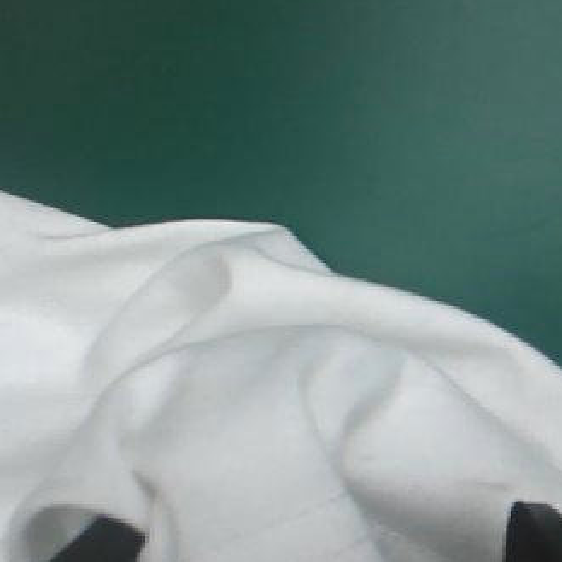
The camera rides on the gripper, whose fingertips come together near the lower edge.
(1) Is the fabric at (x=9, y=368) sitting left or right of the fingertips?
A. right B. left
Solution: B
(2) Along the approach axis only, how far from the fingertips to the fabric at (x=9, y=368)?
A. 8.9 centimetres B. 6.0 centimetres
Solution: B
